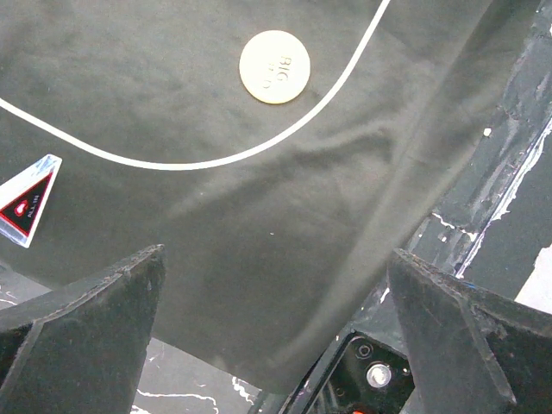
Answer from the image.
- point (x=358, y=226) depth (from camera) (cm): 28.9
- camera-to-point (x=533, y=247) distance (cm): 29.6
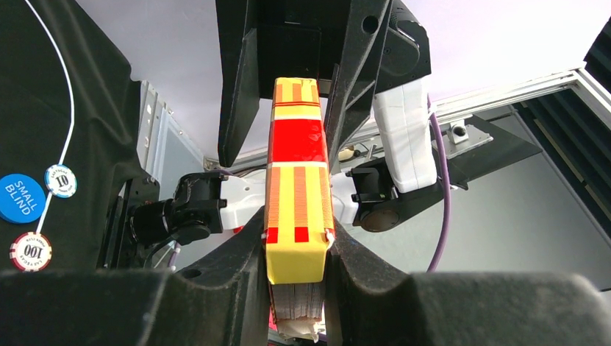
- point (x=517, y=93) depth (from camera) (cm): 77.4
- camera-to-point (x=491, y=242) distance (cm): 241.9
